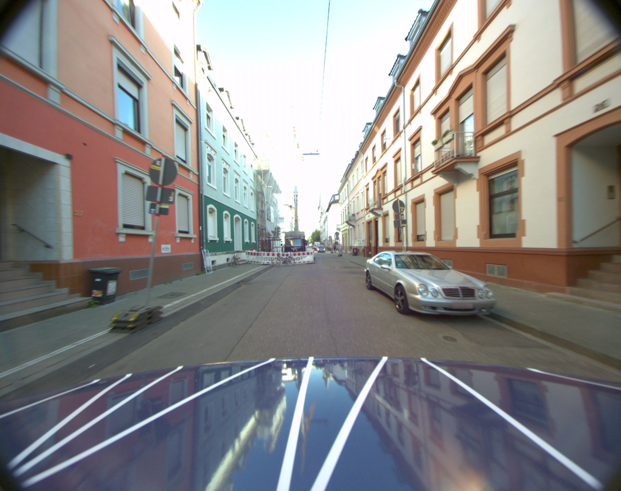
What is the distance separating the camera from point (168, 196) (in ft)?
14.6

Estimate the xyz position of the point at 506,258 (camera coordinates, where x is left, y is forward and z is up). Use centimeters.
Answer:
(-600, 672, -33)

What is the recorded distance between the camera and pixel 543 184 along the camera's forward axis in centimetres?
564

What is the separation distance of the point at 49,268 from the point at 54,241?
620mm

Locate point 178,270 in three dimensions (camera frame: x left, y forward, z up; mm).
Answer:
(5757, 9410, -953)

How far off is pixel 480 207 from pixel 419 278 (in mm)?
4944

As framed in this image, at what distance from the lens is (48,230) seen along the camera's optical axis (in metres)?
4.94

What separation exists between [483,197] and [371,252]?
45.9ft

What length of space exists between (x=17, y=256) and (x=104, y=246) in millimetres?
1487

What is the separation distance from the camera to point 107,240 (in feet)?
20.6

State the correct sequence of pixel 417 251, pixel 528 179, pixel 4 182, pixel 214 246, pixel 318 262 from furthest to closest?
pixel 318 262 > pixel 214 246 > pixel 417 251 > pixel 528 179 > pixel 4 182

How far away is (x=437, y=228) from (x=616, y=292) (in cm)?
621

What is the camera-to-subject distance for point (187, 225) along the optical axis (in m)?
10.5

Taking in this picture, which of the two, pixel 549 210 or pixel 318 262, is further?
pixel 318 262

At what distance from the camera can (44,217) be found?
4947 mm

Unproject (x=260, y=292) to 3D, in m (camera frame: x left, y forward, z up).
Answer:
(1.92, 8.20, -1.67)

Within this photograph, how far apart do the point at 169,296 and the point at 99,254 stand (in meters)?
2.17

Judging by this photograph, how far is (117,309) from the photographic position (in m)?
5.62

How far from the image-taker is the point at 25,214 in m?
4.95

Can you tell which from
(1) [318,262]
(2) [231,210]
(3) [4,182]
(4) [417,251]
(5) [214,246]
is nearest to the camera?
(3) [4,182]

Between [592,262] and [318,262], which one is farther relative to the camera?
[318,262]

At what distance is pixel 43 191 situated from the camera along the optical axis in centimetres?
493
